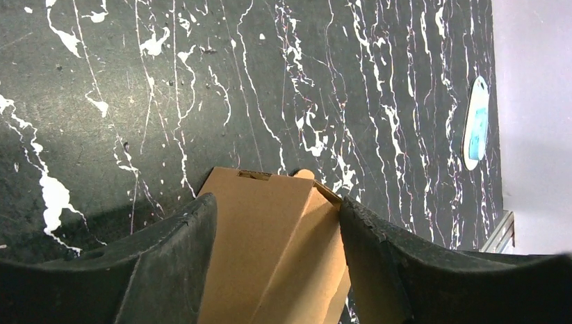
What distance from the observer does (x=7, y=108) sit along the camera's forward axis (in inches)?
5.27

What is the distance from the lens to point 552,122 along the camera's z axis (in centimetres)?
58.0

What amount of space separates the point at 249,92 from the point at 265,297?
0.144 m

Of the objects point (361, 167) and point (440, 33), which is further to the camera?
point (440, 33)

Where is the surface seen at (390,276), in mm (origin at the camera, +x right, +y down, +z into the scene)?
(28, 30, 80)

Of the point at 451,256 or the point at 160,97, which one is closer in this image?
the point at 451,256

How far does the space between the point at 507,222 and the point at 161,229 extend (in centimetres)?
79.8

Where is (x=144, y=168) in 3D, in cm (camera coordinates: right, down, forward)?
(-8.3, 0.4, 17.3)

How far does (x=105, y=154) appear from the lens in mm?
160

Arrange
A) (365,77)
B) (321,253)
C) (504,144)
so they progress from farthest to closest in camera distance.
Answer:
(504,144)
(365,77)
(321,253)

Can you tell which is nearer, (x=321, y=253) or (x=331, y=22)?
(x=321, y=253)

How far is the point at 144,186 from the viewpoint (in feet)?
0.571

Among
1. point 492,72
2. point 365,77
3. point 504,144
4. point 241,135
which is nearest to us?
point 241,135

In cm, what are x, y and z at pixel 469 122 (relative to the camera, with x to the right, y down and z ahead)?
(30.5, -6.7, 50.1)

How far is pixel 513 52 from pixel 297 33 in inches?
22.07

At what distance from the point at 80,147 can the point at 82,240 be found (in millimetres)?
49

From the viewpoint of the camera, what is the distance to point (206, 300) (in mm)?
136

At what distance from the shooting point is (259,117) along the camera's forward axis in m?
0.226

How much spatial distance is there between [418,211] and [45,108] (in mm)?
399

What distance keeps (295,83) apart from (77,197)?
172mm

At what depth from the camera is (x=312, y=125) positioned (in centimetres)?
26.4

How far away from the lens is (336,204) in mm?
158

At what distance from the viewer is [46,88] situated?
5.63 inches
